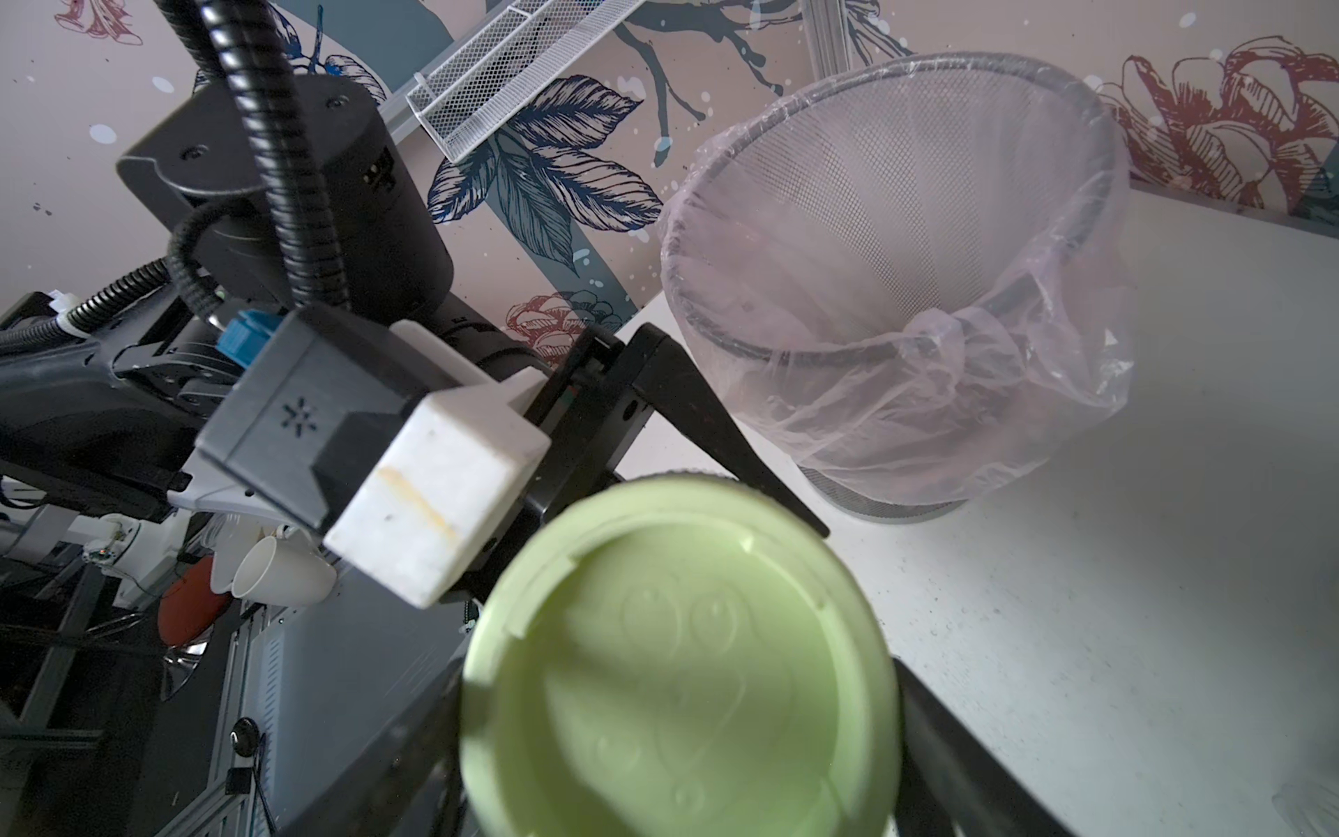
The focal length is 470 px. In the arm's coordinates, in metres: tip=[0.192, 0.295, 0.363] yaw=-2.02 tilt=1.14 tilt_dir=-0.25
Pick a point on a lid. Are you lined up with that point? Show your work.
Lid: pixel (681, 681)
Spot straight below the gripper: (675, 681)
Gap right in the picture ≈ 0.001 m
Gap up in the picture ≈ 0.000 m
Picture right, in the arm's axes = (cos(yaw), sin(yaw)) = (cos(-2.02), sin(-2.02)) = (-0.434, -0.901)
Picture up, in the arm's axes = (-sin(yaw), cos(yaw)) = (0.901, -0.434)
Move = gap right · picture right + gap up · picture up = 0.001 · (-0.434, -0.901) + 0.000 · (0.901, -0.434) = (0.000, -0.001) m
Target = tip + move = (0.192, 0.295) + (0.000, -0.001) = (0.192, 0.294) m
Distance to move = √(0.000² + (-0.001)²) = 0.001 m
Lined up (within 0.02 m)? 0.001 < 0.02, so yes
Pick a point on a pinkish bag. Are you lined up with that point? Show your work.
Pinkish bag: pixel (900, 277)
Spot straight below the gripper: (675, 681)
Gap right in the picture ≈ 0.119 m
Gap up in the picture ≈ 0.335 m
Picture right, in the arm's axes = (cos(yaw), sin(yaw)) = (cos(-2.02), sin(-2.02)) = (-0.434, -0.901)
Picture up, in the arm's axes = (-sin(yaw), cos(yaw)) = (0.901, -0.434)
Move = gap right · picture right + gap up · picture up = 0.119 · (-0.434, -0.901) + 0.335 · (0.901, -0.434) = (0.250, -0.253) m
Target = tip + move = (0.192, 0.295) + (0.250, -0.253) = (0.442, 0.042) m
Distance to move = √(0.250² + (-0.253)²) = 0.356 m
Lined up (within 0.02 m)? 0.356 ≥ 0.02, so no
